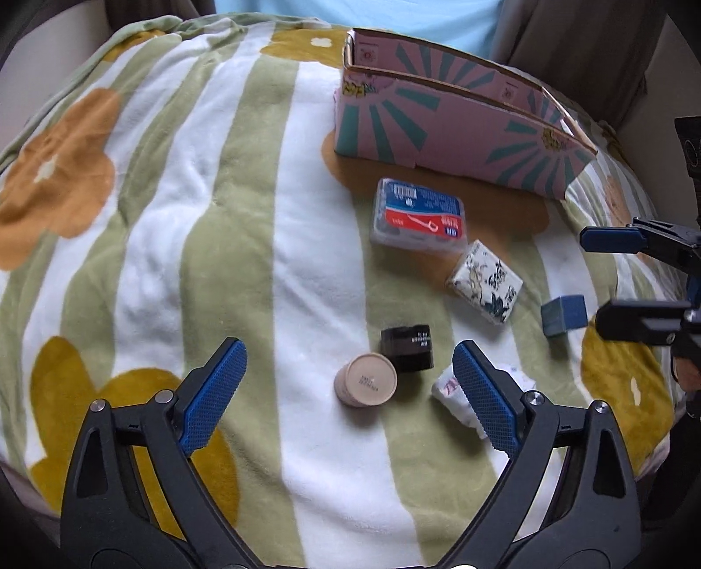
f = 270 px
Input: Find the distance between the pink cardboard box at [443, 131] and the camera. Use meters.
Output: 0.227 m
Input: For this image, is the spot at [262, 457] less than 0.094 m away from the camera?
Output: no
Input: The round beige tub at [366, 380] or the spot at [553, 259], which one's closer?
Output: the round beige tub at [366, 380]
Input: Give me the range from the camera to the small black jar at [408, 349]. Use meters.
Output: 0.169 m
